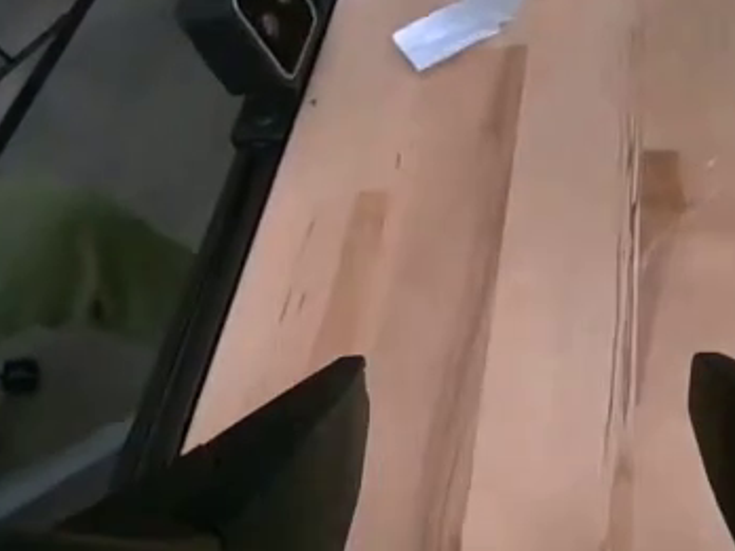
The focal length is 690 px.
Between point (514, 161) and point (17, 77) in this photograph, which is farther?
point (17, 77)

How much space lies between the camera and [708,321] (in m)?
0.183

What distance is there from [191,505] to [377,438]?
0.473 feet

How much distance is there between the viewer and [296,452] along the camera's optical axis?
75 mm

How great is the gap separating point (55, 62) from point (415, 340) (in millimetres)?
2065

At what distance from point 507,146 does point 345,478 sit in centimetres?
17.4

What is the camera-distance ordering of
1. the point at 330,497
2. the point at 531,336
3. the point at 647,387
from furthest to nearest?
the point at 531,336 → the point at 647,387 → the point at 330,497

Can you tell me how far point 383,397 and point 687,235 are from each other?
106 mm

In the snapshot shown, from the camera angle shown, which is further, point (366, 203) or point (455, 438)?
point (366, 203)

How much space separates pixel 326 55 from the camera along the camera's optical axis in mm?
303

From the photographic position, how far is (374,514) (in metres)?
0.193

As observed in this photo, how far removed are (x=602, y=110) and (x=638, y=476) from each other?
0.129 m

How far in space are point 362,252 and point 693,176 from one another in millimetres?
114

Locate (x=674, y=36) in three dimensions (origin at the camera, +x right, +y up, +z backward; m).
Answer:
(0.114, 0.089, -0.239)

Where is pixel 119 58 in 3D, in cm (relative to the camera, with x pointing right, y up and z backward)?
(-63.7, 57.0, -189.6)

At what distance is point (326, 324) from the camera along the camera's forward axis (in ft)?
0.761

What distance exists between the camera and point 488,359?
203 mm

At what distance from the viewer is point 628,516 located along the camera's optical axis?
6.58 inches

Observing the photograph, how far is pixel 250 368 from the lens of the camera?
23.4 centimetres

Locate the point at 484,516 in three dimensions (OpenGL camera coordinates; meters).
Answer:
(0.032, -0.064, -0.181)

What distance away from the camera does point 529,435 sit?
187mm

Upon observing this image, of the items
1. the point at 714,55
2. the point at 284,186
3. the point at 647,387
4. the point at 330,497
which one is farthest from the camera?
the point at 284,186

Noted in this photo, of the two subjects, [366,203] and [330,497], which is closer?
[330,497]
